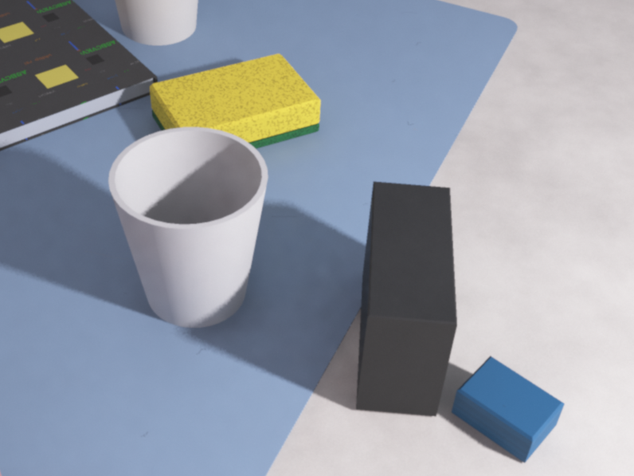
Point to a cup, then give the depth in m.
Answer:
[190,191], 0.497 m

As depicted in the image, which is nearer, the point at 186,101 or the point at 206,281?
the point at 206,281

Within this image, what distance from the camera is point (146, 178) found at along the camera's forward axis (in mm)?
479

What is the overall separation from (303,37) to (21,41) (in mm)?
208

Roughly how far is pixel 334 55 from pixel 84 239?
25.5 cm

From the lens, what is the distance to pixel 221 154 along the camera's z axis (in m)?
0.481

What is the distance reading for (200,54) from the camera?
67.9 centimetres

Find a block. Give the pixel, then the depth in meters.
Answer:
[507, 408], 0.435 meters

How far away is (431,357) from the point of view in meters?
0.422

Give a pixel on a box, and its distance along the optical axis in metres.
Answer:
(406, 300), 0.413 metres

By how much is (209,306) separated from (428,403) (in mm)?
123

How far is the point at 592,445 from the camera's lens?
1.466 ft

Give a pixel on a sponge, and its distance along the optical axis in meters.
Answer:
(240, 101), 0.594 meters

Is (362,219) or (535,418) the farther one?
(362,219)

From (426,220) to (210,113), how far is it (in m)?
0.192

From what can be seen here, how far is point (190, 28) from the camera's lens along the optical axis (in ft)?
2.273

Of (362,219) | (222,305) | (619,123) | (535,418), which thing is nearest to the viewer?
(535,418)

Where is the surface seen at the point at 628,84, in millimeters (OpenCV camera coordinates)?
(231, -113, 678)

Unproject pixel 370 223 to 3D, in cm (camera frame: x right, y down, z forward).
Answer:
(2.7, -0.7, 46.0)

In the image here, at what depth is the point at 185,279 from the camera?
45.3cm

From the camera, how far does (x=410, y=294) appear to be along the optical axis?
1.364ft
